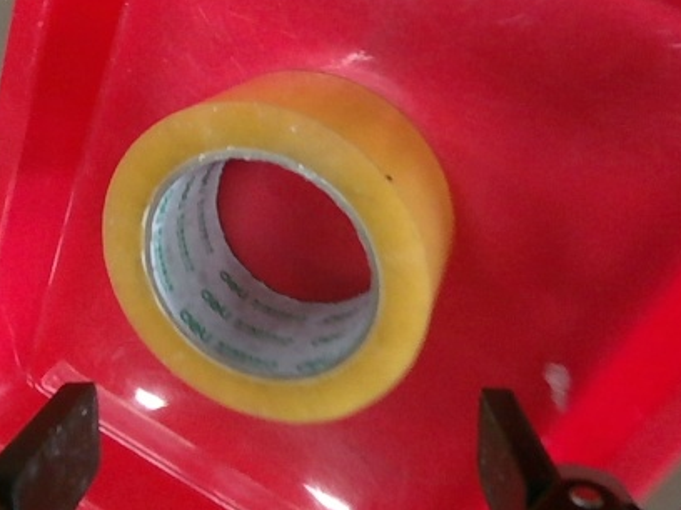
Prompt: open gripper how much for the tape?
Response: I'd put it at 11.9 cm.

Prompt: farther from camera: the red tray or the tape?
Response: Probably the tape.

